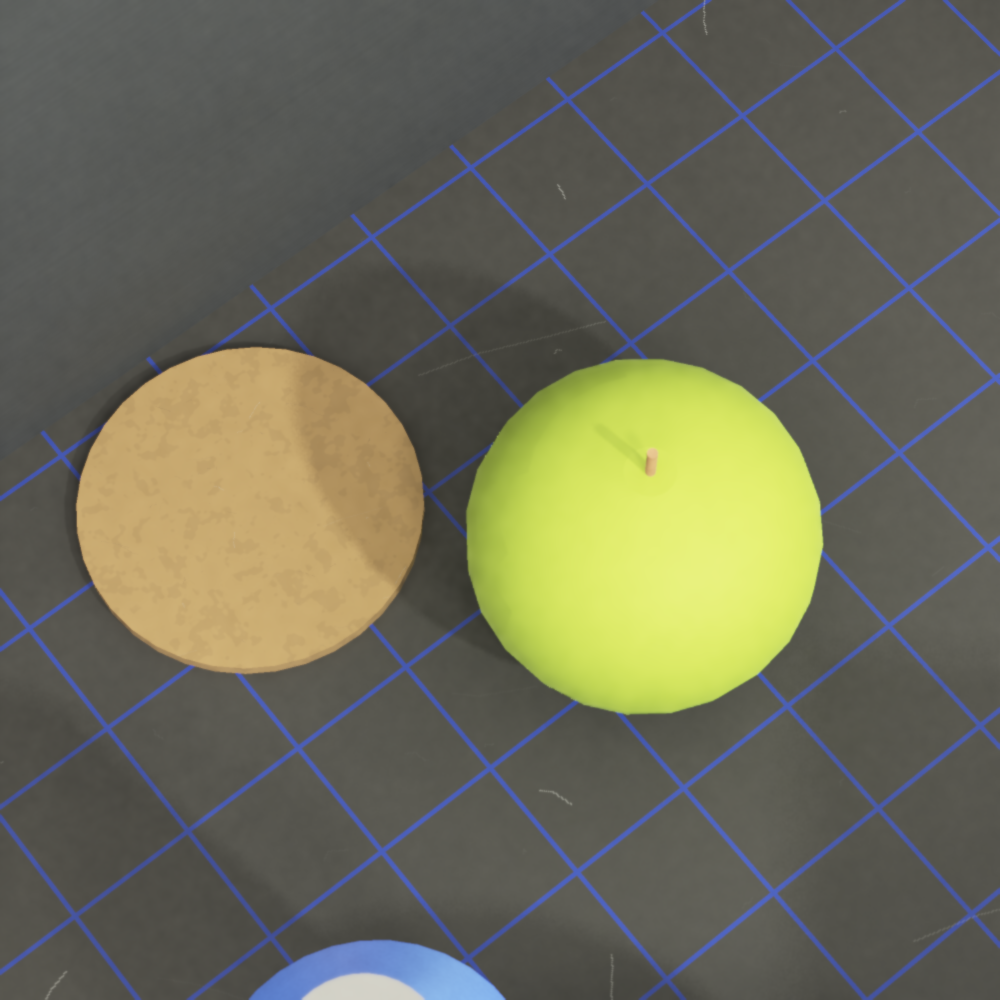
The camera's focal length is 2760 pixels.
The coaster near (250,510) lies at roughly 69 cm from the camera.
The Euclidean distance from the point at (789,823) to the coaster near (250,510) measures 15 cm.
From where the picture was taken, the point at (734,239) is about 72 cm away.
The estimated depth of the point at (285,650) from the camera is 67 cm.
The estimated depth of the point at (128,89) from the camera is 60 cm.
